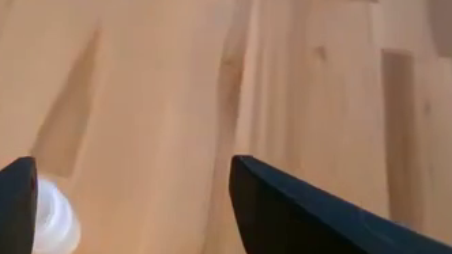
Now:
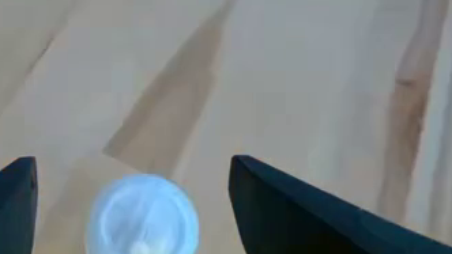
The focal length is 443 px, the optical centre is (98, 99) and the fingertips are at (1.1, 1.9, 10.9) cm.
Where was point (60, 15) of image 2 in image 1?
out of view
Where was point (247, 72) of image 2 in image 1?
[116, 84]
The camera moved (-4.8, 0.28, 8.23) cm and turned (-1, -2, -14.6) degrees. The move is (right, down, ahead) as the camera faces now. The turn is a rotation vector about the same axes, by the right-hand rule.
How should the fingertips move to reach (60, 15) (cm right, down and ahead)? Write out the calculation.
In image 1: out of view, so can't triangulate
Estimated depth ≈ 23.2 cm
Right of the camera = (x − centre x) × depth / focal length = (60 − 98) × 23.2 / 443 = -2.0 cm
Down from the camera = (y − centre y) × depth / focal length = (15 − 99) × 23.2 / 443 = -4.4 cm
Offset = (right, down, depth) − fingertips = (-2.0, -4.4, 23.2) − (1.1, 1.9, 10.9) = (-3.1, -6.3, 12.3) cm
Is that point where the fingertips would close? no
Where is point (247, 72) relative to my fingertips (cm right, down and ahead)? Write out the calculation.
In image 1: (116, 84)
Lens distortion: small
Corrected for the turn = (116, 84) rotated by (1, 2, 14.6) degrees = (136, 83)
Disparity in x = 136 − 247 = -111 px
Pixels from centre = 136 − 98 = 38 px
Depth = (focal length × move right − pixels from centre × move ahead) / disparity = (443 × (-4.8) − 38 × 8.23) / (-111) = (-2126.4 − 312.74) / (-111) = -2439.14 / (-111) = 22.0 cm
Right of the camera = (x − centre x) × depth / focal length = (247 − 98) × 22.0 / 443 = 7.4 cm
Down from the camera = (y − centre y) × depth / focal length = (72 − 99) × 22.0 / 443 = -1.3 cm
Offset = (right, down, depth) − fingertips = (7.4, -1.3, 22.0) − (1.1, 1.9, 10.9) = (6.3, -3.2, 11.1) cm
Is that point where the fingertips would close? no
